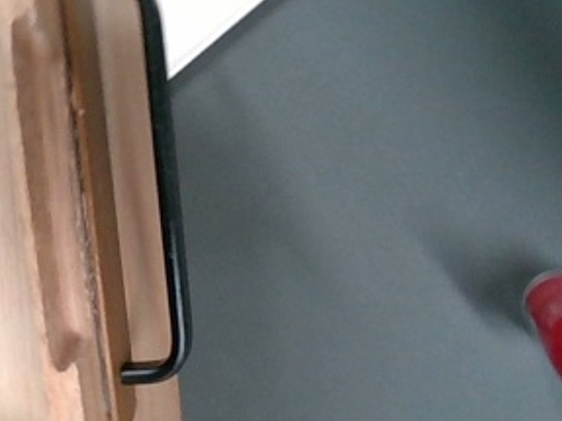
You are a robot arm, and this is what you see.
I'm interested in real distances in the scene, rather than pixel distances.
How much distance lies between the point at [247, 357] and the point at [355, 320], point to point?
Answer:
Around 8.8 centimetres, point to point.
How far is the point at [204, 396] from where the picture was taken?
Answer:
The point at [204, 396] sits about 58.7 centimetres away.
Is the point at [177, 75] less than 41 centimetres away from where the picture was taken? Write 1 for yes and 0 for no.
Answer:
0
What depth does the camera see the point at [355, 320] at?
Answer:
It's roughly 56.6 centimetres from the lens.
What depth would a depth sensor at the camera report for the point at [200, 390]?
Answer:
Close to 58.6 centimetres.
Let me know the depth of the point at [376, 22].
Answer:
54.2 centimetres.
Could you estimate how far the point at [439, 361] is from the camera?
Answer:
Estimated at 56.2 centimetres.
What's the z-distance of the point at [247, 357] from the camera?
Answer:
Around 57.9 centimetres.
